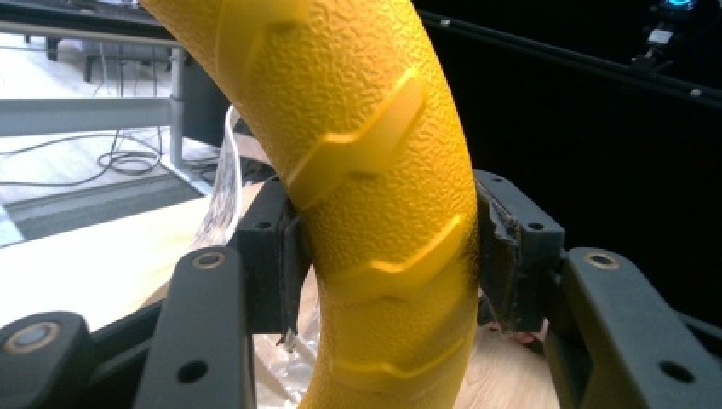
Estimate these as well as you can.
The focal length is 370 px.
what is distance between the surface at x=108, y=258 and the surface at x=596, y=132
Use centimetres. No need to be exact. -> 120 centimetres
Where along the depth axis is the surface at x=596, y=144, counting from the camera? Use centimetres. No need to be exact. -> 107 centimetres
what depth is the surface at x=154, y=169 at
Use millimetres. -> 2065 millimetres
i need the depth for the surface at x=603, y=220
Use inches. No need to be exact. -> 44 inches
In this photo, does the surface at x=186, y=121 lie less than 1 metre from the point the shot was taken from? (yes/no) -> No
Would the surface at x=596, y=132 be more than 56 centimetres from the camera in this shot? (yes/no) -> Yes
